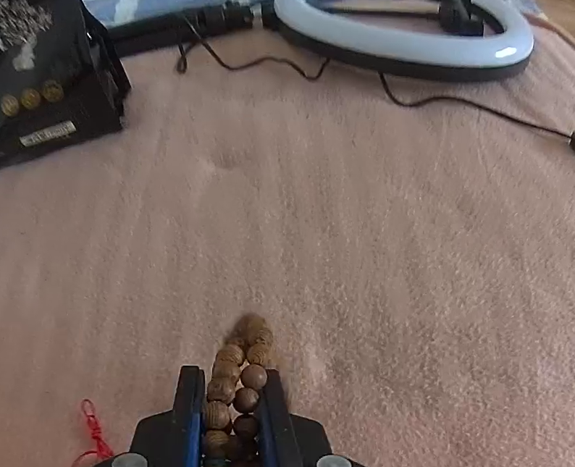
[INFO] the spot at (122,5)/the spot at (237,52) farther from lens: The spot at (122,5)
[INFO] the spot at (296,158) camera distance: 28.9 cm
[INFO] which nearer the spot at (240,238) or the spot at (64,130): The spot at (240,238)
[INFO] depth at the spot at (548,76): 34.6 cm
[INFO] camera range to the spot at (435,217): 25.4 cm
